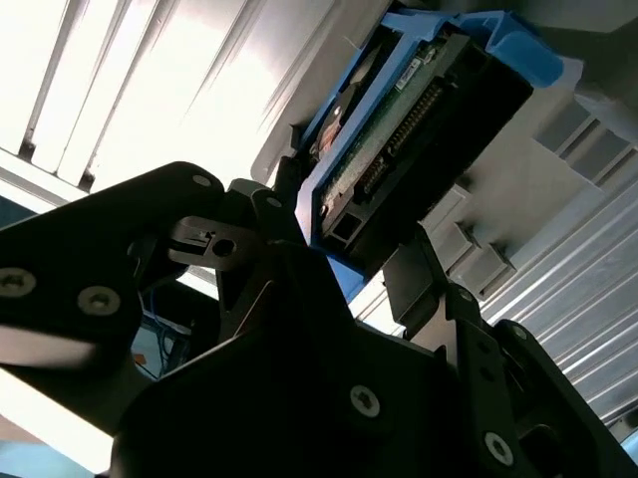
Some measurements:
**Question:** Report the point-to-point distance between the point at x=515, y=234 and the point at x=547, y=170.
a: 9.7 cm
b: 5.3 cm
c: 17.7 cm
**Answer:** b: 5.3 cm

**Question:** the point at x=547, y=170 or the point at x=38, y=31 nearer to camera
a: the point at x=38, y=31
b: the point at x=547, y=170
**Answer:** a: the point at x=38, y=31

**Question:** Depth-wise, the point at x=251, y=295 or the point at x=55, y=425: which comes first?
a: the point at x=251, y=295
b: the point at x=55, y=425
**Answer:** b: the point at x=55, y=425

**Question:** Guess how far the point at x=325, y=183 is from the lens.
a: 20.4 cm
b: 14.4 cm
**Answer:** b: 14.4 cm

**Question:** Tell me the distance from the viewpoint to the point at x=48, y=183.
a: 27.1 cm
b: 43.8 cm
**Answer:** a: 27.1 cm

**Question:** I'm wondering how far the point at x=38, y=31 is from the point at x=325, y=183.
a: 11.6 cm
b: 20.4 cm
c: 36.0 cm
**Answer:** b: 20.4 cm

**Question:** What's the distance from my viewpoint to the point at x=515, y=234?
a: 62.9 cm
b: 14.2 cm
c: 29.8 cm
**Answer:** c: 29.8 cm

